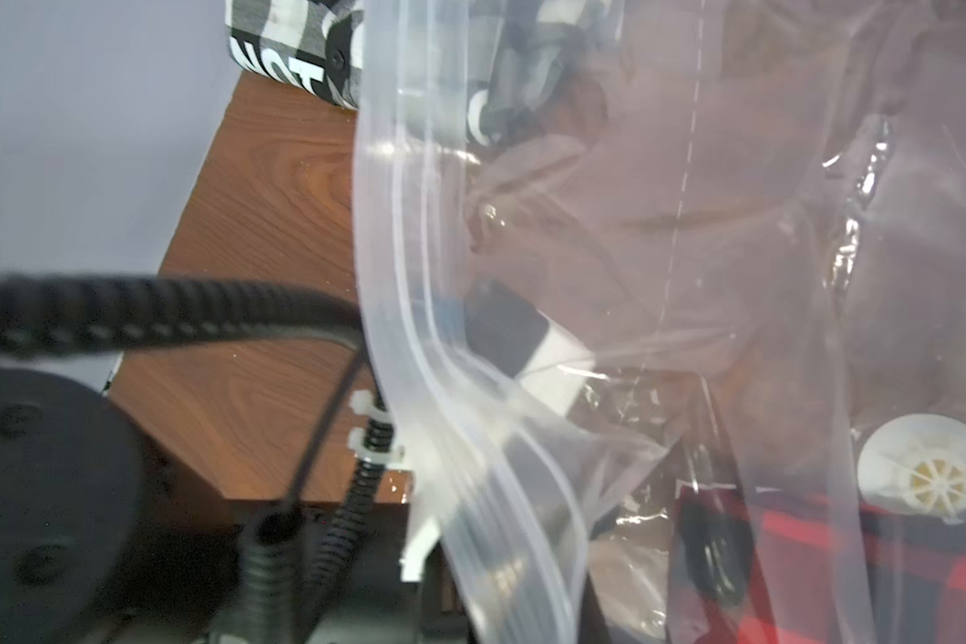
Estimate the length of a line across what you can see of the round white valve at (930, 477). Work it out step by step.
Actual span ≈ 4.7 cm
Endpoints: (923, 515), (942, 416)
Span in pixels = √((942 − 923)² + (515 − 416)²) = 101 px
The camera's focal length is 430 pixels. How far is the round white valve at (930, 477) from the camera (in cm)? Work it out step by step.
Depth = focal length × actual span / span in pixels = 430 × 4.7 / 101 = 20.0 cm
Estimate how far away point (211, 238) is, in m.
0.427
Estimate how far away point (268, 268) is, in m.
0.400
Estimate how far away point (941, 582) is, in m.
0.199
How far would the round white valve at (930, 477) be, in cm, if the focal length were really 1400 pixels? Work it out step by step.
Depth = focal length × actual span / span in pixels = 1400 × 4.7 / 101 = 65.1 cm
